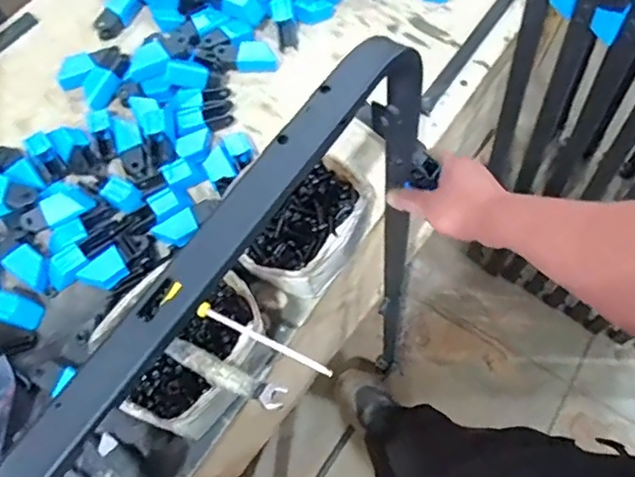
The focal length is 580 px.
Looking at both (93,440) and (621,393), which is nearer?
(93,440)

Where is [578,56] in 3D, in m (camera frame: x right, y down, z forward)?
(0.356, -0.248, 0.786)

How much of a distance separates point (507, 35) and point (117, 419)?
2.332 ft

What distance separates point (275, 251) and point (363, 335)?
796 millimetres

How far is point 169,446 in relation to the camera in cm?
60.3

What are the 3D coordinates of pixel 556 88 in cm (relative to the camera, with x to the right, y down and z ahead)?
(35.0, -22.0, 84.3)

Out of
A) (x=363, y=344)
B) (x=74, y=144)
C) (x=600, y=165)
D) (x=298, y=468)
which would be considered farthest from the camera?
(x=363, y=344)

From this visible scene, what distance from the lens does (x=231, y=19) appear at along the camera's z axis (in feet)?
2.654

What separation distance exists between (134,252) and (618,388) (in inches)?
44.51

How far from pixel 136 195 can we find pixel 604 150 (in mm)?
679

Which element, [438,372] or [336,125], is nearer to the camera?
[336,125]

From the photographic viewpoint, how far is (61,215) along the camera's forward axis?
66.9 cm

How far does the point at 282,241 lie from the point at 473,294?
85.9 centimetres

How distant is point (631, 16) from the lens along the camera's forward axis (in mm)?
701

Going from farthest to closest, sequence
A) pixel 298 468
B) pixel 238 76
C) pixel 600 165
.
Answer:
1. pixel 298 468
2. pixel 600 165
3. pixel 238 76

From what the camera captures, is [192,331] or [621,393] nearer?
[192,331]

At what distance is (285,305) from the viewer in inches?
26.12

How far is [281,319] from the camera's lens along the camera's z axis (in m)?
0.662

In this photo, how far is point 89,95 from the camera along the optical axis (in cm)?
76.9

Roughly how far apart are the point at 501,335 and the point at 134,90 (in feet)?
3.293

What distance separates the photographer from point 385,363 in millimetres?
1310

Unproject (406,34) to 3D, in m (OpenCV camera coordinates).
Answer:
(0.129, -0.295, 0.830)

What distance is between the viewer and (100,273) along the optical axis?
665mm
